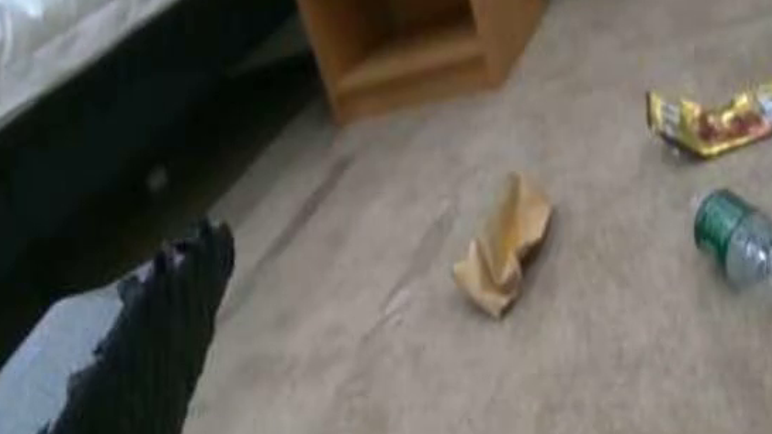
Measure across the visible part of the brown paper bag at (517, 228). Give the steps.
Physical size ~ 16.3 cm
Edge pixels: (474, 299), (541, 190)
Apparent size = sqrt((541 - 474)**2 + (299 - 190)**2) = 128 px
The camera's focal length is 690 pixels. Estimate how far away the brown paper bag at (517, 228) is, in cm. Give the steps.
Depth = focal length * physical size / apparent size = 690 * 16.3 / 128 = 87.9 cm
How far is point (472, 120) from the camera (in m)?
1.26
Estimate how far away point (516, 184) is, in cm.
89.8
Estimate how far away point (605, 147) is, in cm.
100.9
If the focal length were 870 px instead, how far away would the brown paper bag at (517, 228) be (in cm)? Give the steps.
Depth = focal length * physical size / apparent size = 870 * 16.3 / 128 = 110.8 cm
